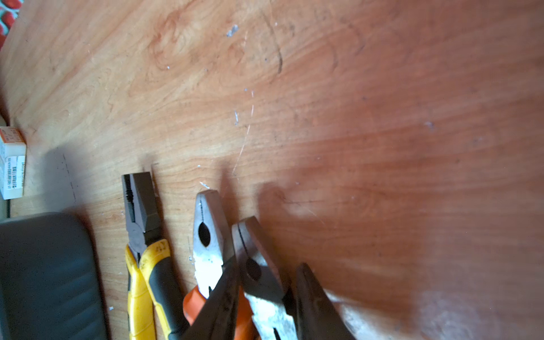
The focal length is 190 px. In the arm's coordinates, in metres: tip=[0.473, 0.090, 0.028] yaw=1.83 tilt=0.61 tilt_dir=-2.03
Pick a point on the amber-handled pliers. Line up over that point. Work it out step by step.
Amber-handled pliers: at (256, 265)
Going straight down, the gripper lands at: (267, 275)
Error right in the picture ≈ -0.003 m
Error up in the picture ≈ 0.007 m
Picture right, in the arm's axes = (cos(yaw), sin(yaw)) = (cos(1.83), sin(1.83)) = (-0.256, 0.967)
Picture up, in the arm's axes = (-sin(yaw), cos(yaw)) = (-0.967, -0.256)
Move = error right × picture right + error up × picture up = -0.003 × (-0.256, 0.967) + 0.007 × (-0.967, -0.256) = (-0.006, -0.005) m
Target = tip + move = (0.473, 0.090) + (-0.006, -0.005) = (0.467, 0.085) m
Length of the move = √((-0.006)² + (-0.005)²) = 0.008 m
Lined up already (within 0.02 m)? 0.008 < 0.02, so yes
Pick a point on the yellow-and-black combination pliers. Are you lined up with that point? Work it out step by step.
Yellow-and-black combination pliers: at (141, 212)
Going straight down, the gripper lands at: (267, 275)
Error right in the picture ≈ -0.100 m
Error up in the picture ≈ 0.016 m
Picture right, in the arm's axes = (cos(yaw), sin(yaw)) = (cos(1.83), sin(1.83)) = (-0.256, 0.967)
Picture up, in the arm's axes = (-sin(yaw), cos(yaw)) = (-0.967, -0.256)
Move = error right × picture right + error up × picture up = -0.100 × (-0.256, 0.967) + 0.016 × (-0.967, -0.256) = (0.010, -0.101) m
Target = tip + move = (0.473, 0.090) + (0.010, -0.101) = (0.483, -0.011) m
Length of the move = √(0.010² + (-0.101)²) = 0.101 m
Lined up (within 0.02 m)? 0.101 ≥ 0.02, so no
